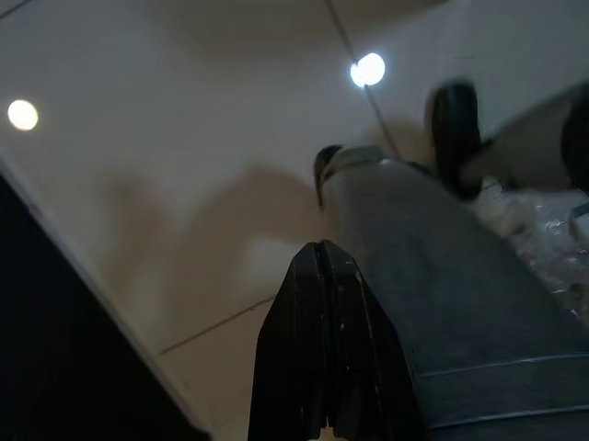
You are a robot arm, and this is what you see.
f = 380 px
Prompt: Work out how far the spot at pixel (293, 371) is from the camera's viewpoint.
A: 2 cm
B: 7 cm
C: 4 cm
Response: B

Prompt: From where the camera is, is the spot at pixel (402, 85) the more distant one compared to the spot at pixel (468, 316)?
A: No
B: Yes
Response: B

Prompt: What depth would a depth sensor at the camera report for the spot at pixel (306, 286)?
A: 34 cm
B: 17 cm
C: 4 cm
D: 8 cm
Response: D

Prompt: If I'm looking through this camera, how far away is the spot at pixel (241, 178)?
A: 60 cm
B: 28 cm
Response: A

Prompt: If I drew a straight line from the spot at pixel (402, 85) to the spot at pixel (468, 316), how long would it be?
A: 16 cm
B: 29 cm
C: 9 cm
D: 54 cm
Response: D

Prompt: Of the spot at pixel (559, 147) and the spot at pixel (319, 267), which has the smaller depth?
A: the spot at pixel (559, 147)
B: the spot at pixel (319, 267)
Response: B

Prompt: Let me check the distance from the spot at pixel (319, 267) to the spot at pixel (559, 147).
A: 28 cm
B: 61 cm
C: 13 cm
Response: A

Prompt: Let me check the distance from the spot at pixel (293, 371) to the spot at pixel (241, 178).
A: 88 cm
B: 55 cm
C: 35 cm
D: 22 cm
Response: B

